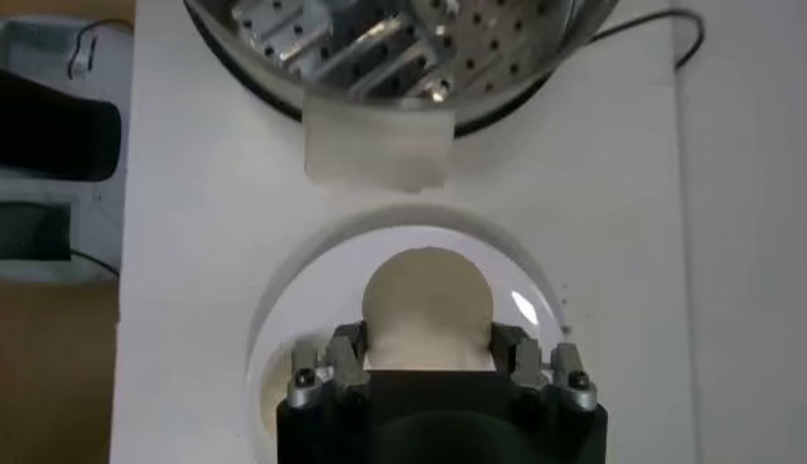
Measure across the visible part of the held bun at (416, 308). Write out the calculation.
True size ≈ 7.3 cm
Edge pixels: (362, 308), (493, 308)
Size in pixels = 493 - 362 = 131 px
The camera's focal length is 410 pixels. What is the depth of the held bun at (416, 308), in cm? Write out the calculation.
Depth = focal length * true size / size in pixels = 410 * 7.3 / 131 = 22.8 cm
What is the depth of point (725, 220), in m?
0.45
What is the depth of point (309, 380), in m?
0.15
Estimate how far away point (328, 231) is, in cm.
41.9
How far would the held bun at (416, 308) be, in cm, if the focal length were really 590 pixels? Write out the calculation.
Depth = focal length * true size / size in pixels = 590 * 7.3 / 131 = 32.9 cm
